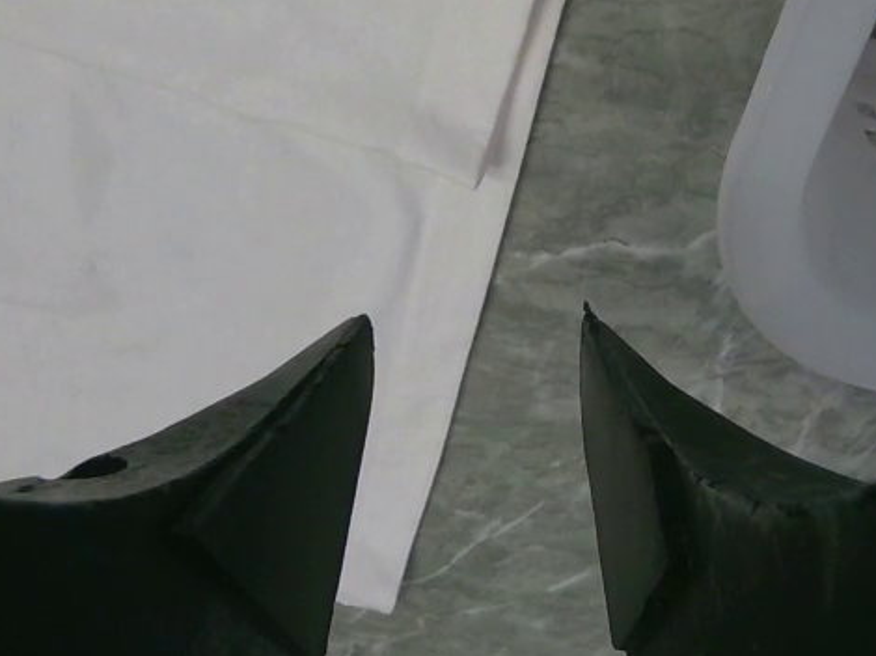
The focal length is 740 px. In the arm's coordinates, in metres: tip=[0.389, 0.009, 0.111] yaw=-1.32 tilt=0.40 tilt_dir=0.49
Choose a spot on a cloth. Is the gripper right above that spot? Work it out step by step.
Cloth: at (125, 230)
Where the gripper would land: (516, 159)
Offset right in the picture ≈ -0.141 m
Offset up in the picture ≈ -0.032 m
Picture right, in the arm's axes = (cos(yaw), sin(yaw)) = (cos(-1.32), sin(-1.32)) = (0.248, -0.969)
Picture up, in the arm's axes = (-sin(yaw), cos(yaw)) = (0.969, 0.248)
Move = offset right × picture right + offset up × picture up = -0.141 × (0.248, -0.969) + (-0.032) × (0.969, 0.248) = (-0.066, 0.129) m
Target = tip + move = (0.389, 0.009) + (-0.066, 0.129) = (0.323, 0.138) m
Length of the move = √((-0.066)² + 0.129²) = 0.145 m
Lined up (within 0.02 m)? 0.145 ≥ 0.02, so no
